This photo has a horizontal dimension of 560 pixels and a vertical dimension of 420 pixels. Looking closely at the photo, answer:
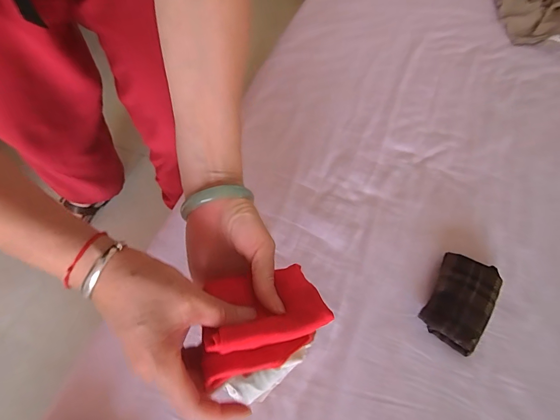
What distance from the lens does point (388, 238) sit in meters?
0.475

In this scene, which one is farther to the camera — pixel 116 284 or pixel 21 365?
pixel 21 365

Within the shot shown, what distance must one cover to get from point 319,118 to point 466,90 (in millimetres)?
273

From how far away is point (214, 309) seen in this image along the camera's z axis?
0.263 m

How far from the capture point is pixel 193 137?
12.03 inches

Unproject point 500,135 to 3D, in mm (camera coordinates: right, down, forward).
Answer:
(364, -123, 581)

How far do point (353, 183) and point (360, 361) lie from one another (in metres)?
0.245

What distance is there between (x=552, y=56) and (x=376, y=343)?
0.618 meters

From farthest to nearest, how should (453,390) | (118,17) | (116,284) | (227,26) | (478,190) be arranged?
(478,190), (118,17), (453,390), (227,26), (116,284)

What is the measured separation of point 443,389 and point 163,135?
0.535 meters

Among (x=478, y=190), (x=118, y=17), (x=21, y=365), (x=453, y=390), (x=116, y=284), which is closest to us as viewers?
(x=116, y=284)

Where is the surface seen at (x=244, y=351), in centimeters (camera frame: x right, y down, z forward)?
(-2.6, 10.4, 25.9)

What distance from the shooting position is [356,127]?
0.576m

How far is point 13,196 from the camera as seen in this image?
22.8 cm

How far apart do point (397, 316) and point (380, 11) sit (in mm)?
648

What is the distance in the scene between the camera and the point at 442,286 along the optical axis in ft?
1.356

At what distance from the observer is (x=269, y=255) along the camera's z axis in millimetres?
306

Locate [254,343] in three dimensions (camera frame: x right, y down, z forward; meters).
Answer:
(-0.019, 0.098, 0.259)

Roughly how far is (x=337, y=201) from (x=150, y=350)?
1.106ft

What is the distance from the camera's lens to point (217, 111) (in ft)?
0.988

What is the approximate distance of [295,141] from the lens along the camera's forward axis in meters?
0.550

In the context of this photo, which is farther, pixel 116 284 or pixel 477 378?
pixel 477 378

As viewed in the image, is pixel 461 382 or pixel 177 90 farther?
pixel 461 382
